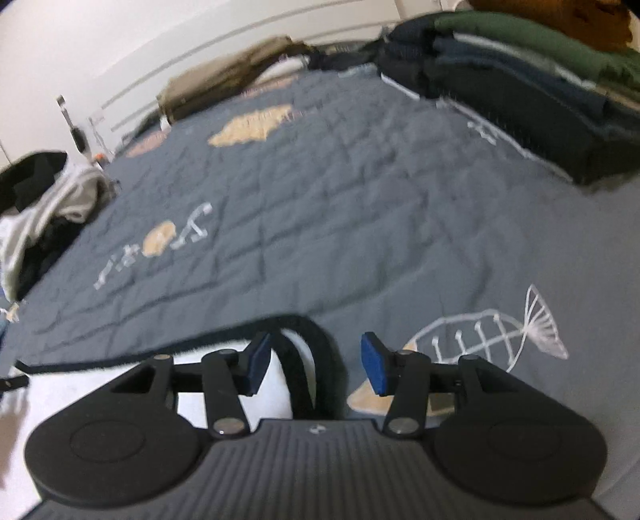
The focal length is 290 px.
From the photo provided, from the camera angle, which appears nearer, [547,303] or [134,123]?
[547,303]

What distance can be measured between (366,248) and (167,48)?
5.398ft

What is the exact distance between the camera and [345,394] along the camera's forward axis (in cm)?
16.0

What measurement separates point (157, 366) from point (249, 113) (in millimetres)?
815

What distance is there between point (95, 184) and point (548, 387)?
892 millimetres

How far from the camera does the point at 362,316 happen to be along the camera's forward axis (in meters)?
0.19

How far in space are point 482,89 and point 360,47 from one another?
1.11 m

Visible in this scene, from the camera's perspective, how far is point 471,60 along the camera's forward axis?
0.29 metres

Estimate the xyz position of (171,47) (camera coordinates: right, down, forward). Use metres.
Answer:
(-0.760, -1.152, 1.100)

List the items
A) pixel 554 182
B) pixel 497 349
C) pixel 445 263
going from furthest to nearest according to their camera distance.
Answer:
1. pixel 554 182
2. pixel 445 263
3. pixel 497 349

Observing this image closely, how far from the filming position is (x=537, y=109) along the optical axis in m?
0.22

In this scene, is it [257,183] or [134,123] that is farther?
[134,123]

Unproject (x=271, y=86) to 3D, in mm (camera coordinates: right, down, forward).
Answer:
(-171, -685, 968)

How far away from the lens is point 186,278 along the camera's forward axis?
291 millimetres

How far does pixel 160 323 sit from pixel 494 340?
27.8 cm

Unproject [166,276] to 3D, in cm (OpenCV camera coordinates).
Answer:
(-16.7, 1.0, 30.4)

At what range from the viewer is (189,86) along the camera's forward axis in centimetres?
100.3

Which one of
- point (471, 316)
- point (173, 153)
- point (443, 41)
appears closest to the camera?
point (471, 316)

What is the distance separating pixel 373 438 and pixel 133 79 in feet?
6.14

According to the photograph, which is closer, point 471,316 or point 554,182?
point 471,316

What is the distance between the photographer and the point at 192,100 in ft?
3.42

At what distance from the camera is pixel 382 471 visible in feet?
0.14

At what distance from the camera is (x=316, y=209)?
295 millimetres
